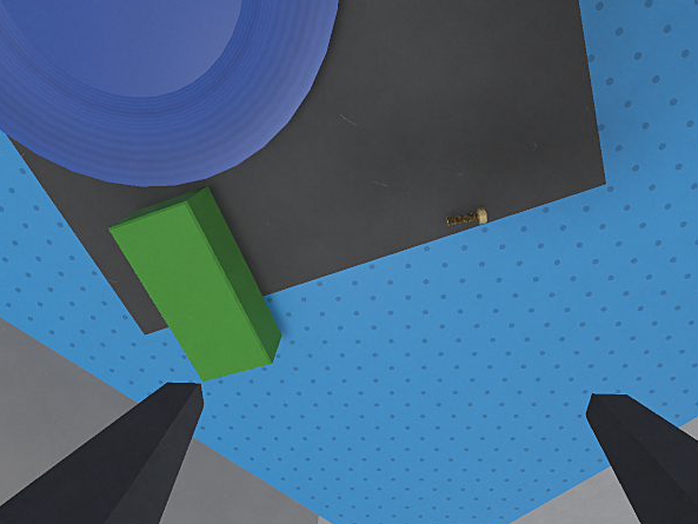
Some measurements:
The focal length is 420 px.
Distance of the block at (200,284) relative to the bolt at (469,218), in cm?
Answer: 18.8
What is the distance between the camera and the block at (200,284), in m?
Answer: 0.286
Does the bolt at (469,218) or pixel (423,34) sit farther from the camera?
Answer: bolt at (469,218)
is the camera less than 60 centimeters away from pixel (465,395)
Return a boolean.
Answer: True
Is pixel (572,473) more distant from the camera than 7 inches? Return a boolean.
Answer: True
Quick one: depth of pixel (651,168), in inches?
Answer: 10.8
